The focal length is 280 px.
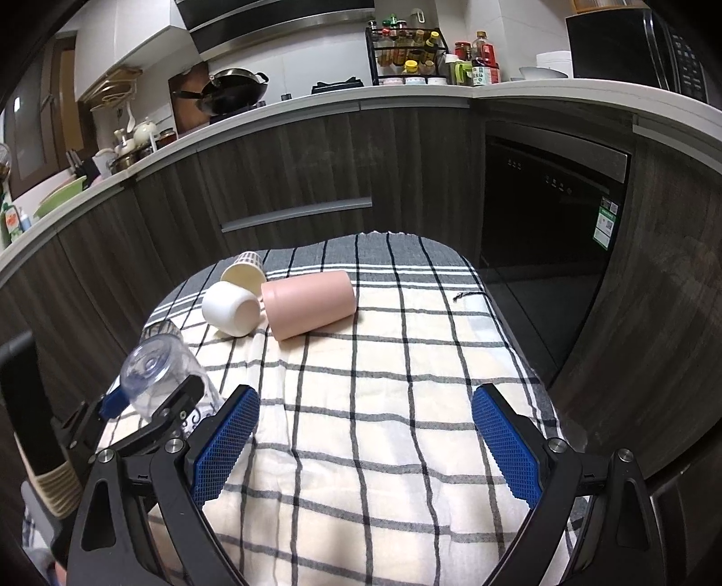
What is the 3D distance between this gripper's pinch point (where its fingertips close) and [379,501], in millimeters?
121

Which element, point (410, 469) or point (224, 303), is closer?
point (410, 469)

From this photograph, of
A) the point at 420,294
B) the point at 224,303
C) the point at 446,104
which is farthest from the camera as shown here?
the point at 446,104

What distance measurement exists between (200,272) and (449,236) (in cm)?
83.8

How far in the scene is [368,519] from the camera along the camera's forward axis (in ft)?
0.546

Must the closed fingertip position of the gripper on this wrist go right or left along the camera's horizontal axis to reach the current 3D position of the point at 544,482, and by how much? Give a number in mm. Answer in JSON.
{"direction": "right", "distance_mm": 50}

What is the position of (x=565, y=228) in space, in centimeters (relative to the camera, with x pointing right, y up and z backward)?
(41.4, 16.8, -44.6)

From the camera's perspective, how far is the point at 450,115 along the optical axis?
69.7 centimetres

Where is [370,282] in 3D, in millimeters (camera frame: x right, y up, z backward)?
(8, 39, -407)

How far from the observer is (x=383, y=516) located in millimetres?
167

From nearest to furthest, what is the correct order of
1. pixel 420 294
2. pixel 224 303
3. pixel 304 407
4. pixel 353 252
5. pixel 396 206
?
pixel 304 407, pixel 224 303, pixel 420 294, pixel 353 252, pixel 396 206

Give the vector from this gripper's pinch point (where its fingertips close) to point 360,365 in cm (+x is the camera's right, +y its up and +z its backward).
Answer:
(-0.6, -2.3, -16.3)

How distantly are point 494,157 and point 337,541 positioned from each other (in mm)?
930

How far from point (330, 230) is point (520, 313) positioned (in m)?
0.694

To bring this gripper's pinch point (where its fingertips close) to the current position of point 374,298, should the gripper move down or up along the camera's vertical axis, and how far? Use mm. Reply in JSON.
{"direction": "up", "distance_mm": 52}

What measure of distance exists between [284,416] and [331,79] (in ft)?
4.741

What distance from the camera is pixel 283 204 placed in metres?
0.895

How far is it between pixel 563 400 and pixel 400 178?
81.1 centimetres

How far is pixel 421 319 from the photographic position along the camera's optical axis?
0.334m

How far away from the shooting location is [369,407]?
250 mm

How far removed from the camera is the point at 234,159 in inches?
30.36

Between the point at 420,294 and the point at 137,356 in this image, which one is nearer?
the point at 137,356

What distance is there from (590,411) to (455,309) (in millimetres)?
406

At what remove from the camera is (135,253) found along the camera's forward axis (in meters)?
0.827

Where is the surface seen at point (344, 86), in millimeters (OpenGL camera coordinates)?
(-78, 830, -785)

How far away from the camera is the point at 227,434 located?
82 millimetres

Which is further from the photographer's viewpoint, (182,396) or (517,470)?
(182,396)
